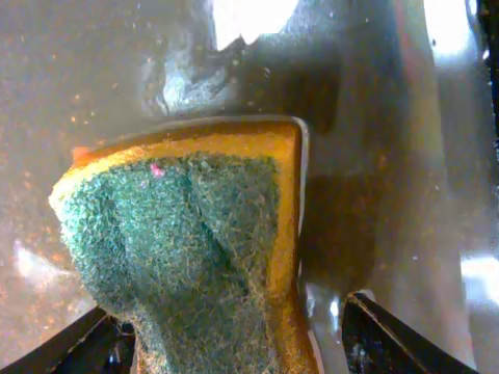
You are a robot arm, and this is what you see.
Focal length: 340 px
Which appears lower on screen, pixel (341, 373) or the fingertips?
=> pixel (341, 373)
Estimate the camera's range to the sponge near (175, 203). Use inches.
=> 3
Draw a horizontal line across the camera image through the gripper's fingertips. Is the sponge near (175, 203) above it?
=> yes
